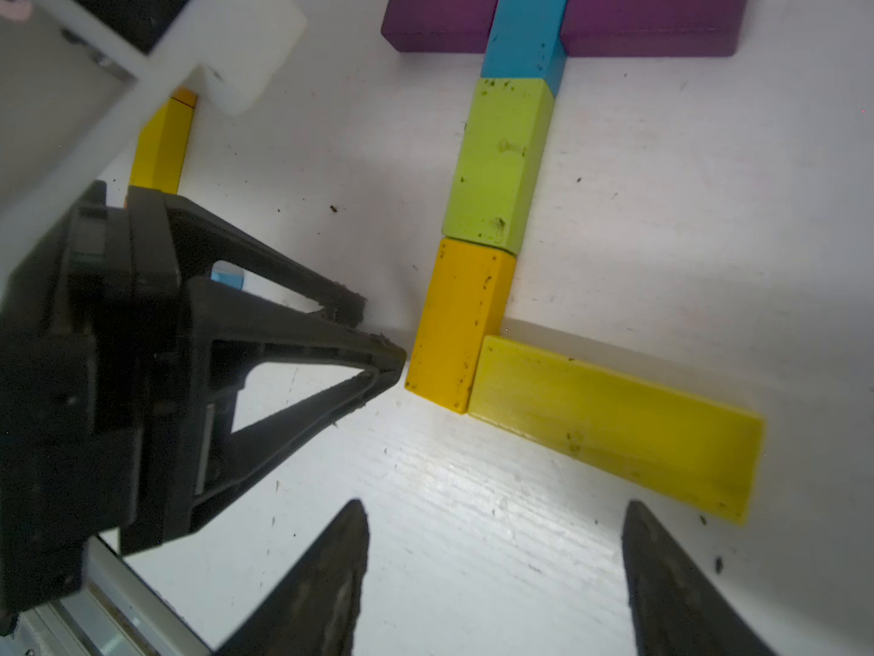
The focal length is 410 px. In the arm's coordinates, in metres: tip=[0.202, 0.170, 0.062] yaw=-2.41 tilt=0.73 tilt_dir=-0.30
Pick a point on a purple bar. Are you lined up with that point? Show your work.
Purple bar: pixel (657, 3)
Spot straight below the gripper: (555, 463)
Error right in the picture ≈ 0.042 m
Error up in the picture ≈ 0.147 m
Picture right, in the arm's axes = (cos(yaw), sin(yaw)) = (cos(-2.41), sin(-2.41)) = (-0.744, -0.668)
Picture up, in the arm's axes = (-sin(yaw), cos(yaw)) = (0.668, -0.744)
Move = error right * picture right + error up * picture up = 0.042 * (-0.744, -0.668) + 0.147 * (0.668, -0.744) = (0.067, -0.137) m
Goal = tip + move = (0.202, 0.170) + (0.067, -0.137) = (0.269, 0.033) m
Distance to move = sqrt(0.067^2 + (-0.137)^2) = 0.153 m
Lined up (within 0.02 m)? 0.153 >= 0.02, so no
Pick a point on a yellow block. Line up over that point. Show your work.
Yellow block: pixel (673, 441)
Spot straight below the gripper: (555, 463)
Error right in the picture ≈ 0.040 m
Error up in the picture ≈ 0.014 m
Picture right, in the arm's axes = (cos(yaw), sin(yaw)) = (cos(-2.41), sin(-2.41)) = (-0.744, -0.668)
Picture up, in the arm's axes = (-sin(yaw), cos(yaw)) = (0.668, -0.744)
Move = error right * picture right + error up * picture up = 0.040 * (-0.744, -0.668) + 0.014 * (0.668, -0.744) = (-0.020, -0.037) m
Goal = tip + move = (0.202, 0.170) + (-0.020, -0.037) = (0.182, 0.133) m
Distance to move = sqrt((-0.020)^2 + (-0.037)^2) = 0.042 m
Lined up before the move (within 0.02 m)? 0.042 >= 0.02, so no
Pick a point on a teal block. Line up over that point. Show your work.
Teal block: pixel (525, 50)
Spot straight below the gripper: (555, 463)
Error right in the picture ≈ -0.004 m
Error up in the picture ≈ 0.145 m
Picture right, in the arm's axes = (cos(yaw), sin(yaw)) = (cos(-2.41), sin(-2.41)) = (-0.744, -0.668)
Picture up, in the arm's axes = (-sin(yaw), cos(yaw)) = (0.668, -0.744)
Move = error right * picture right + error up * picture up = -0.004 * (-0.744, -0.668) + 0.145 * (0.668, -0.744) = (0.100, -0.105) m
Goal = tip + move = (0.202, 0.170) + (0.100, -0.105) = (0.302, 0.065) m
Distance to move = sqrt(0.100^2 + (-0.105)^2) = 0.145 m
Lined up before the move (within 0.02 m)? 0.145 >= 0.02, so no
